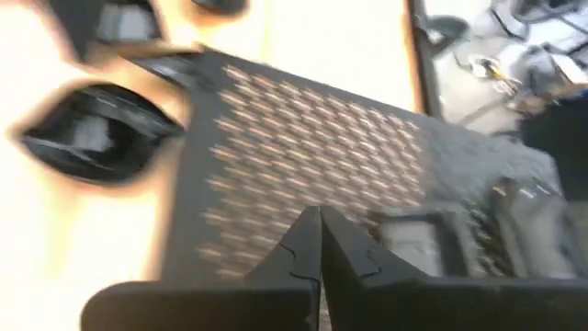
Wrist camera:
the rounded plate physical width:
0.083m.
